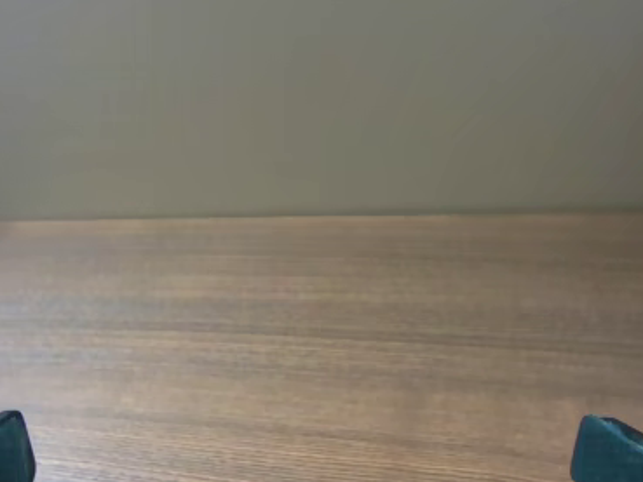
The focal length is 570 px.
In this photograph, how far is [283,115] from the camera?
23.68 inches

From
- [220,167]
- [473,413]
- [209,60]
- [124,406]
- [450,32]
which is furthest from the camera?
[220,167]

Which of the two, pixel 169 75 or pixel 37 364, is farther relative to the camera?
pixel 169 75

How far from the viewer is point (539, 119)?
1.825 ft

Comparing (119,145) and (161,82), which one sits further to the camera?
(119,145)

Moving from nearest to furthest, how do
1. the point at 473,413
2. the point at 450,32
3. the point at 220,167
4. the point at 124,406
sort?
the point at 473,413 < the point at 124,406 < the point at 450,32 < the point at 220,167

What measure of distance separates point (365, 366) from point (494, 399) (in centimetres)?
9.0

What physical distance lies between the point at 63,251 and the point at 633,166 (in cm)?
61.1

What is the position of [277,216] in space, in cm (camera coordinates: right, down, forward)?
(-5.1, -2.9, 66.1)

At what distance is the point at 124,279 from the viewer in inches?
22.03

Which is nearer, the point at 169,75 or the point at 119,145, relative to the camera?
the point at 169,75

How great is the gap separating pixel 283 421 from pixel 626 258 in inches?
13.29

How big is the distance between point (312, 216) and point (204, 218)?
13.3 cm

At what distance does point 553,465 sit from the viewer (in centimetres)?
31.0

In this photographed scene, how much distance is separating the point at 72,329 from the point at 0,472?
0.433 metres

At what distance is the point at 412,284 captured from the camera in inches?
19.43

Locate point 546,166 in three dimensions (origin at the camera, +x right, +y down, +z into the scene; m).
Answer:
(0.230, -0.077, 0.578)

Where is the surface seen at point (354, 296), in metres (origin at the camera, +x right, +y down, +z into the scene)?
(0.028, 0.048, 0.485)

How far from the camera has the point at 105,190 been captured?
0.690 metres

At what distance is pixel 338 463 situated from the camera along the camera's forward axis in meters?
0.325

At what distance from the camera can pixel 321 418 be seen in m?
0.359

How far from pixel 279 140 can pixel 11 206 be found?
0.383m

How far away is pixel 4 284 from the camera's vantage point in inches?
22.66
